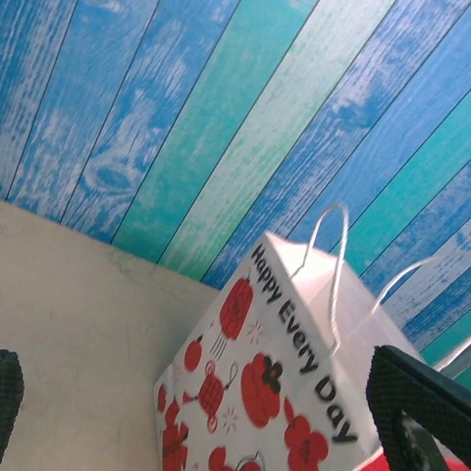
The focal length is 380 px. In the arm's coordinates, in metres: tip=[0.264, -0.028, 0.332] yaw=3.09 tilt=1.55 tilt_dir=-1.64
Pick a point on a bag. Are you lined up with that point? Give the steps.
Bag: pixel (261, 392)
Going straight down, the gripper lands: below the picture
Offset right in the picture ≈ 0.136 m
Offset up in the picture ≈ 0.140 m
Picture right, in the arm's axes = (cos(yaw), sin(yaw)) = (cos(3.09), sin(3.09)) = (-0.999, 0.052)
Picture up, in the arm's axes = (-sin(yaw), cos(yaw)) = (-0.052, -0.999)
Move = offset right · picture right + offset up · picture up = 0.136 · (-0.999, 0.052) + 0.140 · (-0.052, -0.999) = (-0.143, -0.133) m
New position = tip + move = (0.264, -0.028) + (-0.143, -0.133) = (0.121, -0.161) m
Distance to move = √((-0.143)² + (-0.133)²) = 0.195 m
Lined up (within 0.02 m)? 0.195 ≥ 0.02, so no
